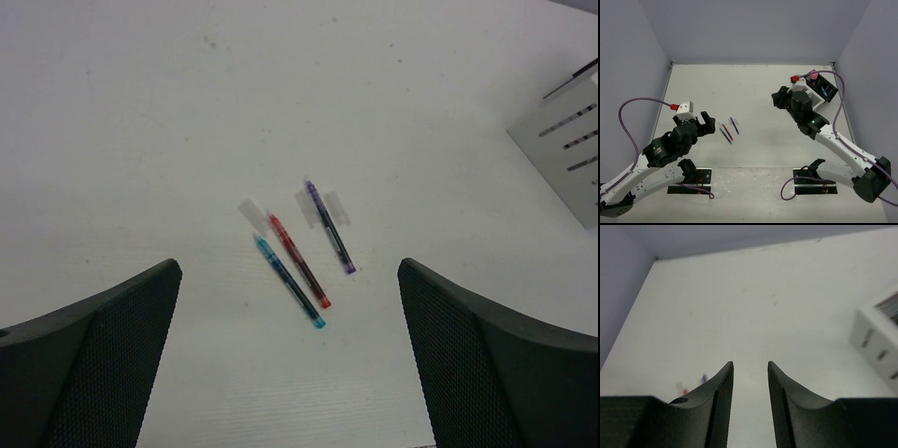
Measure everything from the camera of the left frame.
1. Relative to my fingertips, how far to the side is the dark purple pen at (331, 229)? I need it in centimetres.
3.9 to the right
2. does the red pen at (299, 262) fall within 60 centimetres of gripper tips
yes
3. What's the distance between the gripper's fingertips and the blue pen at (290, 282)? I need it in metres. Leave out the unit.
0.235
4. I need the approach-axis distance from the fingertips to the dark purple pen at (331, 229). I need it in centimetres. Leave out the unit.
19.1
